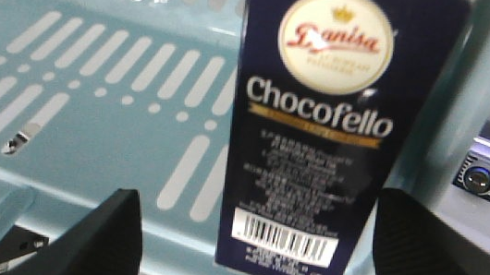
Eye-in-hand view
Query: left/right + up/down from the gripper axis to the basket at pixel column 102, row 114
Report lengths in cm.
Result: 8.8 centimeters to the left and 2.4 centimeters down
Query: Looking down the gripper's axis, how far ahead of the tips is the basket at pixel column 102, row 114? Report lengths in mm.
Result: ~142 millimeters
